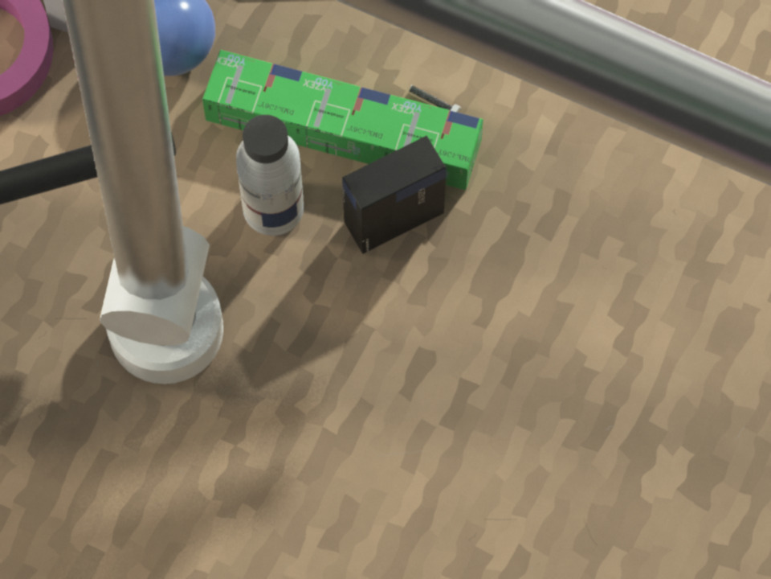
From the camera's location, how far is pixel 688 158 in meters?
1.77

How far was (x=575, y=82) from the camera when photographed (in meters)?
1.18

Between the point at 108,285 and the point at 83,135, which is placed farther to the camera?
the point at 83,135

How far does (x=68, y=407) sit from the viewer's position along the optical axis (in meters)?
1.70

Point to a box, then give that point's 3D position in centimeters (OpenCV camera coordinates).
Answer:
[338, 114], at (-3.3, -12.3, 174.3)

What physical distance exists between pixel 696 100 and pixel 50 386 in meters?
0.66

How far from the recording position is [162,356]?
1679 millimetres

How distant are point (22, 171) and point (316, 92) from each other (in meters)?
0.23

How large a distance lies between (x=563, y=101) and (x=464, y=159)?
0.335 ft

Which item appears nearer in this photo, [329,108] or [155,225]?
[155,225]

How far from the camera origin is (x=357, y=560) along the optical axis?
1.66 meters

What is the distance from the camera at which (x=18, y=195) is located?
1.65 meters

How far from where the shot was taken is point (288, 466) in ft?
5.54

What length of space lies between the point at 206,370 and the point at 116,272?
0.13m

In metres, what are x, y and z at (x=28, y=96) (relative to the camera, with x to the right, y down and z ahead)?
(-0.257, -0.139, 1.783)

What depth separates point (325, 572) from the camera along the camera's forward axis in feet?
5.45

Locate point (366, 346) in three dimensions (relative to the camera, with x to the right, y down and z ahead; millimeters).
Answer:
(-13, 40, 1718)
